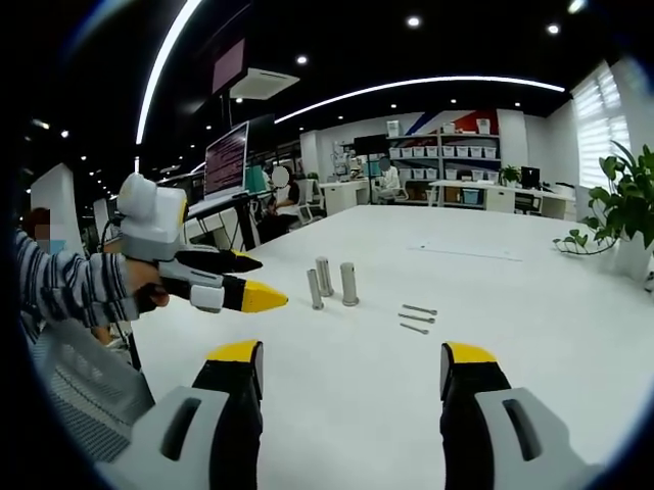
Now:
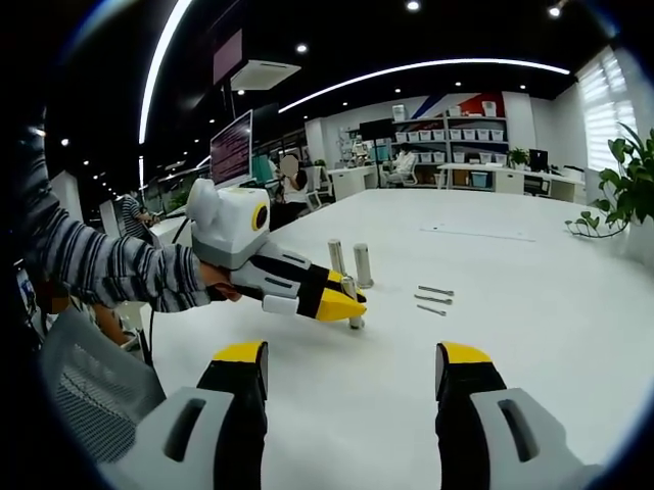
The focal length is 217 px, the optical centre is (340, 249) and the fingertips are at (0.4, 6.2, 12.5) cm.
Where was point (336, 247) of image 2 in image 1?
[323, 265]
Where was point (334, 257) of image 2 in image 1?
[321, 275]
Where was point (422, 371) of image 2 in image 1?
[405, 386]
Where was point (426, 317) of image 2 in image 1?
[409, 335]
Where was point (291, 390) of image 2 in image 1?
[285, 399]
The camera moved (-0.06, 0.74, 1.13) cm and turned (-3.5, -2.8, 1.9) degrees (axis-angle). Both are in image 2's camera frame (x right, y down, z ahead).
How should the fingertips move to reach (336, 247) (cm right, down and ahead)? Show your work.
Same point in image 1: (323, 265)
Lens distortion: small
With the camera's turn undone = (323, 265) rotated by (3.5, 2.8, -1.9) degrees = (334, 252)
Parallax in y = 252 − 247 = 5 px, too small to triangulate
Depth by eye ≈ 33.3 cm
Right of the camera = (x − centre x) × depth / focal length = (336 − 340) × 33.3 / 217 = -0.6 cm
Down from the camera = (y − centre y) × depth / focal length = (247 − 249) × 33.3 / 217 = -0.3 cm
From the fingertips = (right, down, depth) − fingertips = (-0.6, -0.3, 33.3) − (0.4, 6.2, 12.5) = (-1.0, -6.5, 20.8) cm
Between the fingers? no
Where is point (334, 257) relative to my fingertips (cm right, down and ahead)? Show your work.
Same point in image 1: (321, 275)
Lens distortion: small
With the camera's turn undone = (321, 275) rotated by (3.5, 2.8, -1.9) degrees = (332, 262)
Parallax in y = 262 − 257 = 5 px, too small to triangulate
Depth by eye ≈ 33.9 cm
Right of the camera = (x − centre x) × depth / focal length = (334 − 340) × 33.9 / 217 = -0.9 cm
Down from the camera = (y − centre y) × depth / focal length = (257 − 249) × 33.9 / 217 = 1.2 cm
From the fingertips = (right, down, depth) − fingertips = (-0.9, 1.2, 33.9) − (0.4, 6.2, 12.5) = (-1.3, -5.0, 21.4) cm
Between the fingers? no
